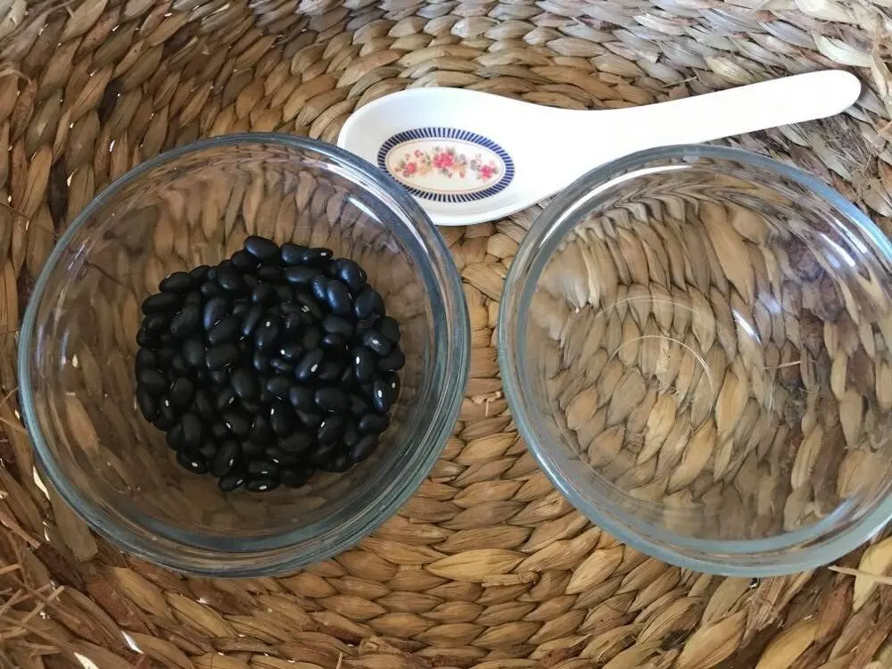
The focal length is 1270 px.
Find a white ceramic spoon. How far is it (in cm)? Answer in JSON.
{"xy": [552, 141], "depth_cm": 34.0}
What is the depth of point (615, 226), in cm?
33.0
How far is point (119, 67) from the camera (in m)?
0.32
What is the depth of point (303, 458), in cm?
30.6
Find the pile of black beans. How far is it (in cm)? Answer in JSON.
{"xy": [269, 365], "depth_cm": 30.4}
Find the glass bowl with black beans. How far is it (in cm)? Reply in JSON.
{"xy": [243, 355], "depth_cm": 30.7}
